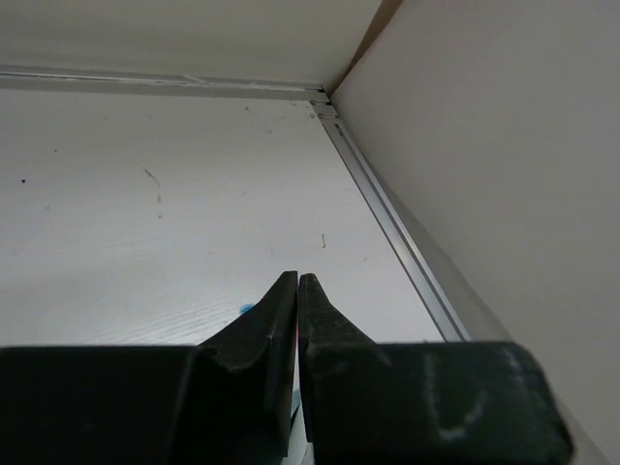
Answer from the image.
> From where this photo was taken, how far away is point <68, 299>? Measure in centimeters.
Looks like 29.9 centimeters.
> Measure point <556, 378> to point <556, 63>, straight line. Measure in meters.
About 0.350 meters apart.
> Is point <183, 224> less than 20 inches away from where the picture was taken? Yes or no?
Yes.
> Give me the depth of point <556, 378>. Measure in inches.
17.1 inches.
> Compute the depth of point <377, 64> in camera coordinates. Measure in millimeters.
That's 573 millimeters.
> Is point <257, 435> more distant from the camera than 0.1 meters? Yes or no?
No.
